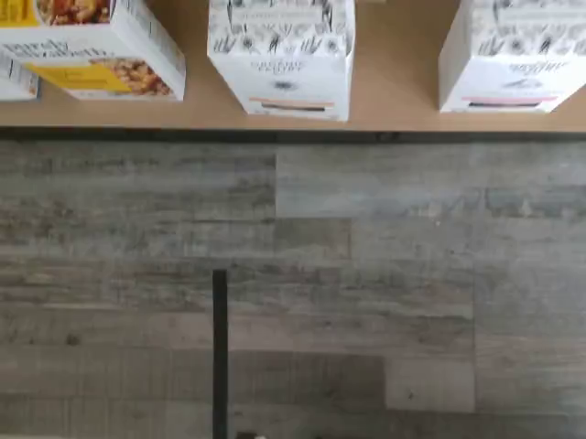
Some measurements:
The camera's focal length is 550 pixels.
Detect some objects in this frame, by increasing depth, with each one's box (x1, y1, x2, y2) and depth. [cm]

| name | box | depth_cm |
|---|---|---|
| white patterned box | [440, 0, 586, 112] | 45.1 |
| white patterned box | [208, 0, 355, 121] | 47.1 |
| white yellow cereal box | [0, 0, 186, 101] | 50.6 |
| white yellow cereal box | [0, 53, 38, 102] | 62.9 |

